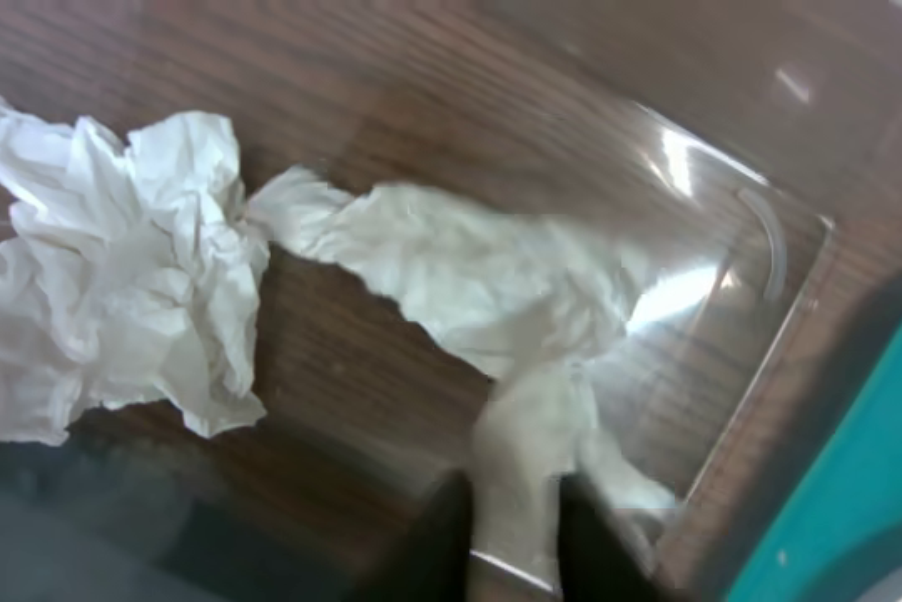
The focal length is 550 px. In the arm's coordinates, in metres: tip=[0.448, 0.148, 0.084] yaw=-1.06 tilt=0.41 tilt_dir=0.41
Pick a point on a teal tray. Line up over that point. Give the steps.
Teal tray: at (899, 484)
Going straight down, the gripper lands at: (501, 391)
Gap right in the image ≈ 0.141 m
Gap up in the image ≈ -0.033 m
Image right, in the arm's axes = (cos(yaw), sin(yaw)) = (cos(-1.06), sin(-1.06)) = (0.489, -0.872)
Image up, in the arm's axes = (-sin(yaw), cos(yaw)) = (0.872, 0.489)
Move = gap right · image right + gap up · image up = 0.141 · (0.489, -0.872) + (-0.033) · (0.872, 0.489) = (0.040, -0.139) m
Target = tip + move = (0.448, 0.148) + (0.040, -0.139) = (0.488, 0.009) m
Distance to move = √(0.040² + (-0.139)²) = 0.145 m
Lined up to begin with (within 0.02 m)? 0.145 ≥ 0.02, so no
